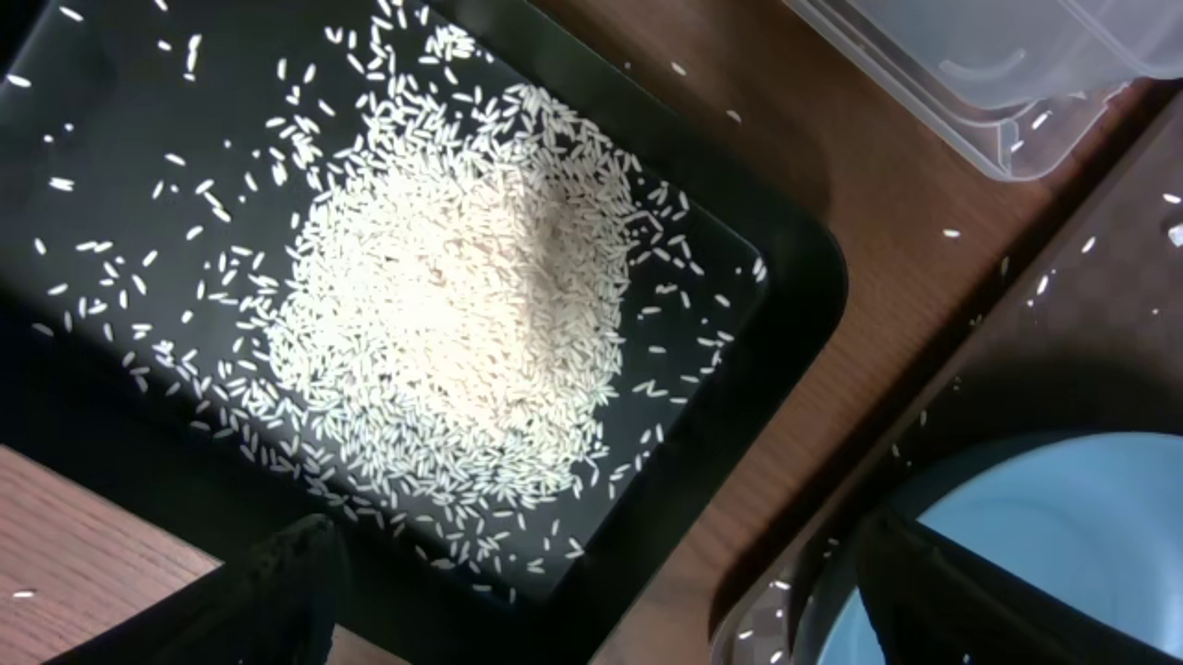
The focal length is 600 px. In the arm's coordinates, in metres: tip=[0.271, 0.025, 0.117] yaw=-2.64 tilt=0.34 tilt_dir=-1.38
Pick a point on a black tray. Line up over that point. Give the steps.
Black tray: at (108, 435)
Where the gripper would land: (558, 382)
Offset right in the picture ~ -0.147 m
Offset up in the picture ~ -0.013 m
Picture right, in the arm's axes = (cos(yaw), sin(yaw)) = (cos(-2.64), sin(-2.64)) = (-0.877, -0.481)
Picture up, in the arm's axes = (-sin(yaw), cos(yaw)) = (0.481, -0.877)
Move = offset right * picture right + offset up * picture up = -0.147 * (-0.877, -0.481) + (-0.013) * (0.481, -0.877) = (0.123, 0.082) m
New position = tip + move = (0.271, 0.025) + (0.123, 0.082) = (0.394, 0.107) m
Length of the move = sqrt(0.123**2 + 0.082**2) = 0.148 m
Lined up to begin with (within 0.02 m)? 0.148 >= 0.02, so no
